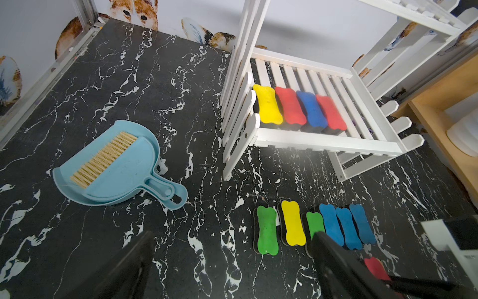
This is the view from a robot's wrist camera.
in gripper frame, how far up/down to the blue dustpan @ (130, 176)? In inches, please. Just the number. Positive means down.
3.0
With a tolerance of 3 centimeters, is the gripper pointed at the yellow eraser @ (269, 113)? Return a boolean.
false
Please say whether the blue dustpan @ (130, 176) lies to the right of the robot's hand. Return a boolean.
false
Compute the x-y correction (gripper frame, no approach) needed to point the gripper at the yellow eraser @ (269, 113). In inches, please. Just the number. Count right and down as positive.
[2.0, -0.8]
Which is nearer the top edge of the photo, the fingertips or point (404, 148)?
point (404, 148)
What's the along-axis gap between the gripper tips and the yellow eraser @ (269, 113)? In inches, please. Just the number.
6.5
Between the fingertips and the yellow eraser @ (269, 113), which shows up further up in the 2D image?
the yellow eraser @ (269, 113)
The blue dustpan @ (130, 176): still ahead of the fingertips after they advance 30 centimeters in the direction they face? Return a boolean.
false
